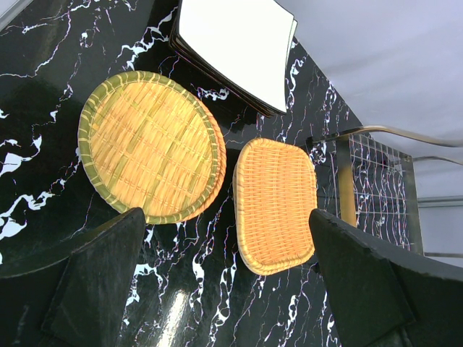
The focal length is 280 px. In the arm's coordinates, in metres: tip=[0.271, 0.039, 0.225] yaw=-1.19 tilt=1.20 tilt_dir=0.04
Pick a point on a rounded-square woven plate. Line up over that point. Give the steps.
Rounded-square woven plate: at (275, 206)
Going straight down, the gripper lands at: (103, 222)
Gap right in the picture ≈ 0.260 m
Gap up in the picture ≈ 0.036 m
Picture right, in the arm's axes = (cos(yaw), sin(yaw)) = (cos(-1.19), sin(-1.19)) = (0.372, -0.928)
Picture up, in the arm's axes = (-sin(yaw), cos(yaw)) = (0.928, 0.372)
Move = gap right × picture right + gap up × picture up = 0.260 × (0.372, -0.928) + 0.036 × (0.928, 0.372) = (0.130, -0.228) m
New position = tip + move = (0.271, 0.039) + (0.130, -0.228) = (0.401, -0.189) m
Distance to move = √(0.130² + (-0.228)²) = 0.262 m
Lined up to begin with (within 0.02 m)? 0.262 ≥ 0.02, so no
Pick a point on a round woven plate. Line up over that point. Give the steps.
Round woven plate: at (148, 144)
Going straight down, the gripper lands at: (103, 222)
Gap right in the picture ≈ 0.035 m
Gap up in the picture ≈ 0.092 m
Picture right, in the arm's axes = (cos(yaw), sin(yaw)) = (cos(-1.19), sin(-1.19)) = (0.372, -0.928)
Picture up, in the arm's axes = (-sin(yaw), cos(yaw)) = (0.928, 0.372)
Move = gap right × picture right + gap up × picture up = 0.035 × (0.372, -0.928) + 0.092 × (0.928, 0.372) = (0.098, 0.002) m
New position = tip + move = (0.271, 0.039) + (0.098, 0.002) = (0.369, 0.041) m
Distance to move = √(0.098² + 0.002²) = 0.098 m
Lined up to begin with (within 0.02 m)? 0.098 ≥ 0.02, so no
